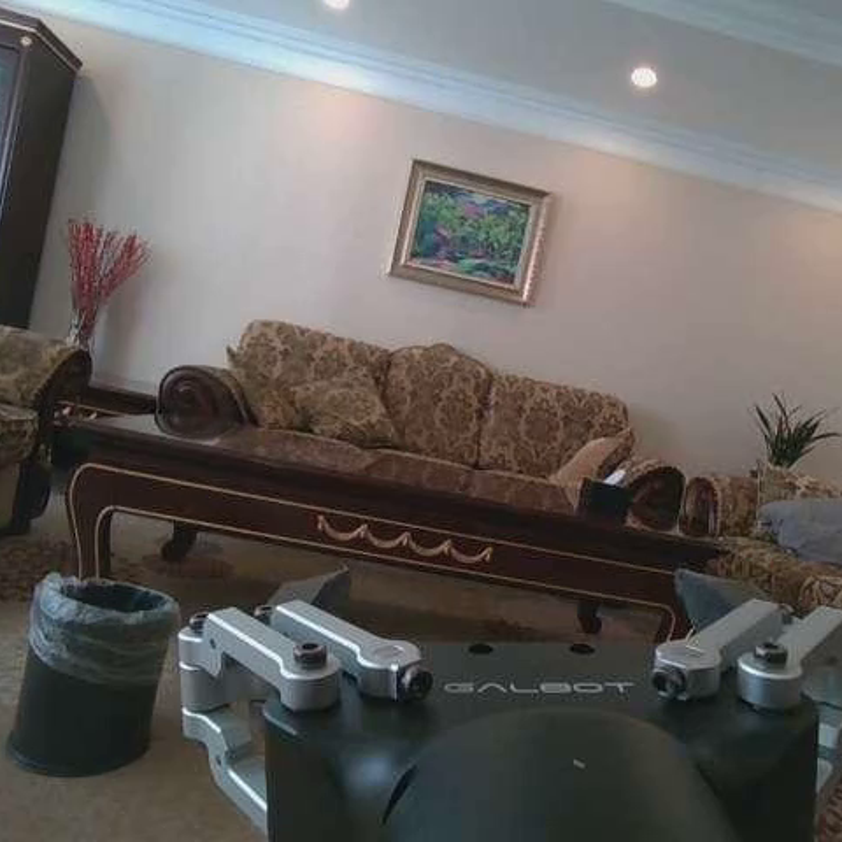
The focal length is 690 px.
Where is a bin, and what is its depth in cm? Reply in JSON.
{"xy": [90, 672], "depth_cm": 112.2}
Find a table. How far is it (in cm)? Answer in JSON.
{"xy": [367, 509], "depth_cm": 174.9}
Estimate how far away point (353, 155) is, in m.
3.735
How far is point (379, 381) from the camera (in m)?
3.505
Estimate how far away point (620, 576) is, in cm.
183.1
